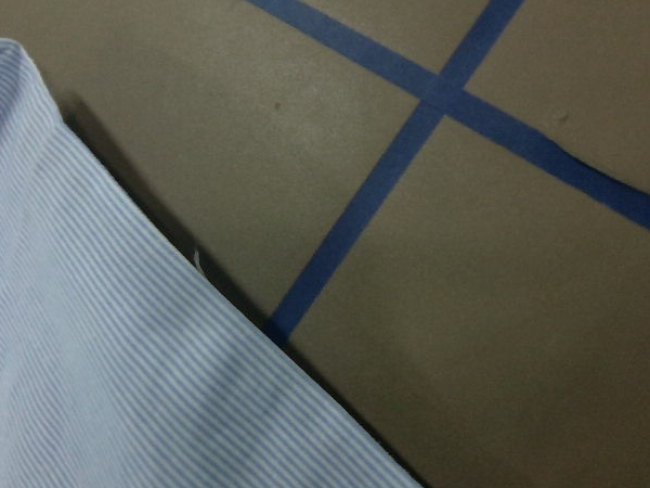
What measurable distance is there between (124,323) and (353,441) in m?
0.092

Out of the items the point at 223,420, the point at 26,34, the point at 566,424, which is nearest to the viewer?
the point at 566,424

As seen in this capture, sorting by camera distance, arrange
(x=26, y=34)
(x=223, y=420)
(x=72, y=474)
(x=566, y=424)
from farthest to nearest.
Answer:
(x=26, y=34), (x=72, y=474), (x=223, y=420), (x=566, y=424)

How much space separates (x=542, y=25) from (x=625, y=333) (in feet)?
0.337

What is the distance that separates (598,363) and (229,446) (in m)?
0.120

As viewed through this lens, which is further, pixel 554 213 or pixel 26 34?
pixel 26 34

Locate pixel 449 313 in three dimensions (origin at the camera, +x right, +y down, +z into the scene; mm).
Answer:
(41, 23, 165)

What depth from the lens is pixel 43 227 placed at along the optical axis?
0.680 ft

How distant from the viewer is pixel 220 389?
6.74 inches

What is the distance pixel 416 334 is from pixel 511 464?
0.048 m

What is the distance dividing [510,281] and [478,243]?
0.016 m

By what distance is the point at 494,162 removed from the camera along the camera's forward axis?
167 mm

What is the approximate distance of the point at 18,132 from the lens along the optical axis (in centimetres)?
21.9

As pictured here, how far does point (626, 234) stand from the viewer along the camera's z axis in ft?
0.496

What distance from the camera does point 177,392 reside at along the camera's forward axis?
172 millimetres

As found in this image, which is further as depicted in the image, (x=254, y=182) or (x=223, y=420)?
(x=254, y=182)

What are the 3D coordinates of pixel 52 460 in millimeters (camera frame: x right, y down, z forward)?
(-108, 86, 197)

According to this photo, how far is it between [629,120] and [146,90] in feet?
0.614

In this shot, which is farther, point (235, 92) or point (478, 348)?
point (235, 92)

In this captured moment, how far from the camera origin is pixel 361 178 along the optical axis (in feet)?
0.597

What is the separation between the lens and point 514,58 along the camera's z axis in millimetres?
169

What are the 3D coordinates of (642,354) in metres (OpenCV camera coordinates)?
(0.093, 0.032, 0.146)

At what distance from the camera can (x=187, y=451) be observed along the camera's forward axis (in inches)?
6.65
